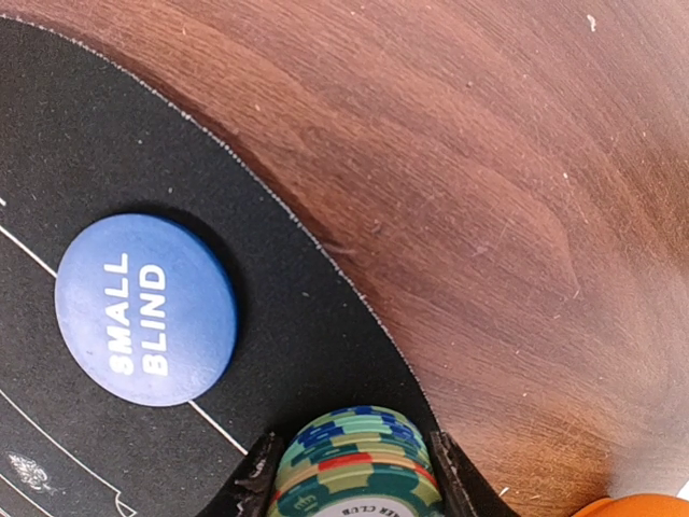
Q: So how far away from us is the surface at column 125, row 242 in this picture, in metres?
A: Looks like 0.071 m.
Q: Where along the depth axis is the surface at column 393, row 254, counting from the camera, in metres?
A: About 0.088 m.
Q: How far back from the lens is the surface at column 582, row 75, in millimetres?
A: 86 mm from the camera.
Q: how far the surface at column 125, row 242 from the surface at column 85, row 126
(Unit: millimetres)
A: 30 mm or so.
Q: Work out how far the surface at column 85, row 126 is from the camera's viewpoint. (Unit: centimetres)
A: About 6.7 cm.
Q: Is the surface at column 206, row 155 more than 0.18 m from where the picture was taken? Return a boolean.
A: false
